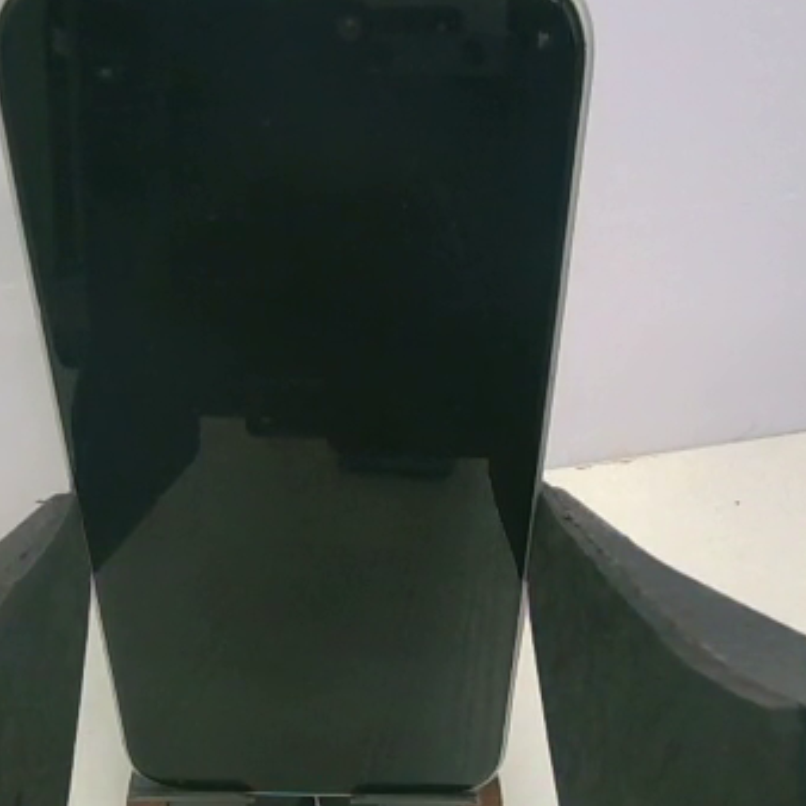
* **fingertip distance (the phone @ (292, 168)):** 63 mm.
